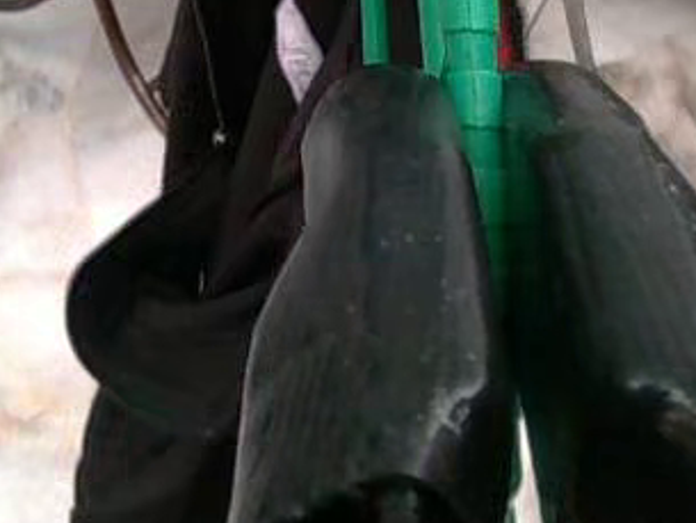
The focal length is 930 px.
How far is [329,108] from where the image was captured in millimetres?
80

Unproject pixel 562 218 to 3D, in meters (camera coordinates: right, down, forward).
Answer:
(0.016, -0.003, 0.067)

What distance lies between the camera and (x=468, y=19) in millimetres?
84

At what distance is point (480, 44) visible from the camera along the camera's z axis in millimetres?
84

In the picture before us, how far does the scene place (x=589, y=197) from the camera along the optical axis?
0.221 feet

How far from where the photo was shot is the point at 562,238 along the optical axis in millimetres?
66

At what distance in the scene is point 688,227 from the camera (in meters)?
0.066

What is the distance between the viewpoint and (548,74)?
8.5cm

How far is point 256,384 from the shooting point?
0.226 feet

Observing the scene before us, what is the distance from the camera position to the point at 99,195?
119.3cm
